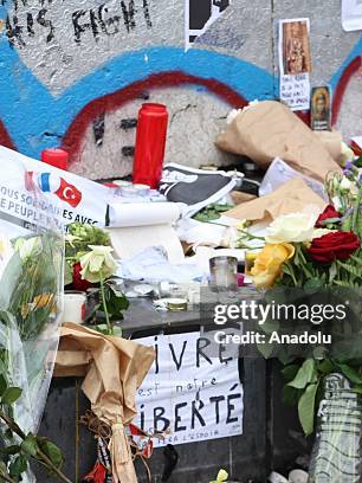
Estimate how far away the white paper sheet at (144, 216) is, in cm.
502.7
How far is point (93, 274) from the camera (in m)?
4.129
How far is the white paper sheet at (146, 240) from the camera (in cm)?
505.1
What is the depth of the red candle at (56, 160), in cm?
528.9
